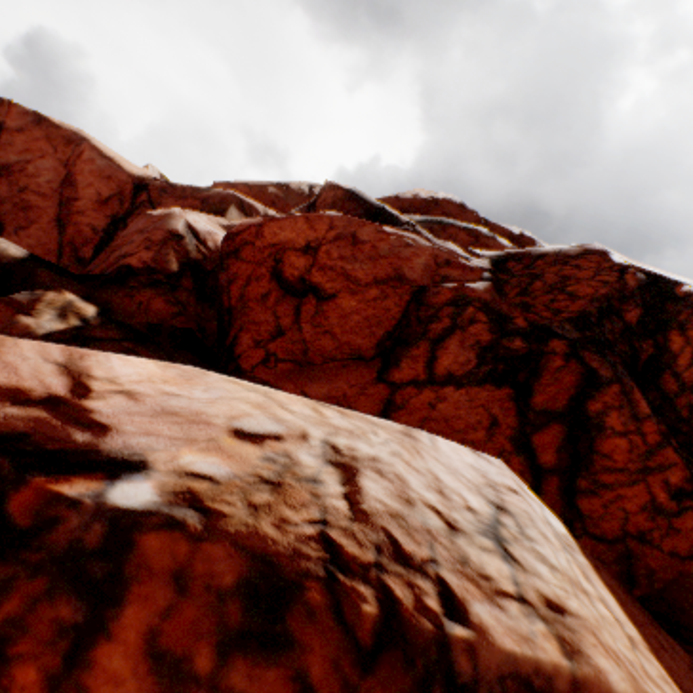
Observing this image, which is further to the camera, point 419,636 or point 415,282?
point 415,282

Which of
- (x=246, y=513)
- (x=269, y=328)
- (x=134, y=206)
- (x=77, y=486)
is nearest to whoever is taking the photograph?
(x=77, y=486)

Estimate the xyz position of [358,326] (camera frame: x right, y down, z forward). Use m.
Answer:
(0.24, -0.46, 14.70)

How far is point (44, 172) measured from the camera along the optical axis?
26.3 meters

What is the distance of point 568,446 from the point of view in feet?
43.6

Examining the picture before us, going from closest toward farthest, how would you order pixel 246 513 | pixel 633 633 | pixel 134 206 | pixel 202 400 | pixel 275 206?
pixel 246 513, pixel 202 400, pixel 633 633, pixel 134 206, pixel 275 206

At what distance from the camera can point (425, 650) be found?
4.10m

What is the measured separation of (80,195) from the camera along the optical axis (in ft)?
81.2

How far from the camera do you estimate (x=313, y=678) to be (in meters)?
3.61

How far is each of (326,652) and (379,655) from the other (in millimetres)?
391

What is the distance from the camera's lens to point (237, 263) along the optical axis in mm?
15594

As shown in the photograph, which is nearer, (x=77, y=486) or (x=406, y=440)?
(x=77, y=486)

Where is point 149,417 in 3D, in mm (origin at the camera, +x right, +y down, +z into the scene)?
(-1855, 672, 5526)

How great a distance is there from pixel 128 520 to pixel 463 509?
354 centimetres

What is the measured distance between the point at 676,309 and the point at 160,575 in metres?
15.0

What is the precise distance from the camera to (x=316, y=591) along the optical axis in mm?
3844

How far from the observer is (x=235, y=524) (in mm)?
4274

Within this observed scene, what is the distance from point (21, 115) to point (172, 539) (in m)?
30.5

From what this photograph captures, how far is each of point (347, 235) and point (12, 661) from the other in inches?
504

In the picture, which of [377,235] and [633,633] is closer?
[633,633]

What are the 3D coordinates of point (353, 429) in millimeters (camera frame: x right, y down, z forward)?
(52, 948, 6940)

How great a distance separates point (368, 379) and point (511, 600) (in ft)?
28.4

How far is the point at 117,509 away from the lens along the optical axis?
13.1 ft
